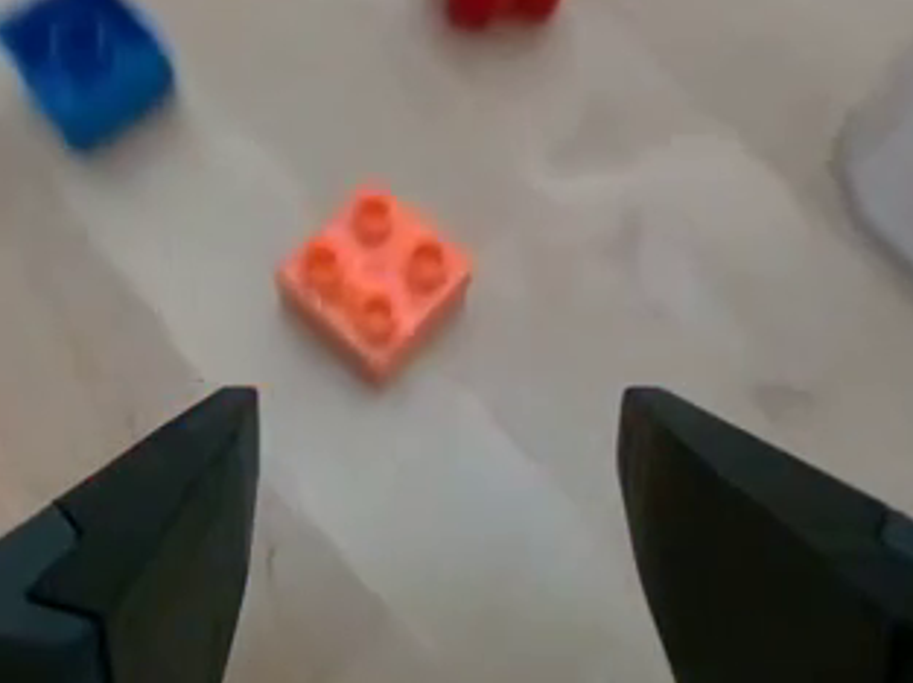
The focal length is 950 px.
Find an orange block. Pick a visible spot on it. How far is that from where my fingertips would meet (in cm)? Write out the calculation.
Where the fingertips would meet: at (442, 419), depth ≈ 10.9 cm
Orange block: at (374, 275), depth ≈ 20.6 cm
Forward = object depth - fingertip depth = 20.6 - 10.9 = 9.7 cm
Right of the fingertips ≈ -0.5 cm
Down from the fingertips ≈ -1.5 cm
Total distance = sqrt(forward^2 + right^2 + down^2) = sqrt(9.7^2 + (-0.5)^2 + (-1.5)^2) = 9.8 cm
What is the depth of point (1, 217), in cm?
23.5
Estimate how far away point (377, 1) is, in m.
0.257
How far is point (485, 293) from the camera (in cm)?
22.5
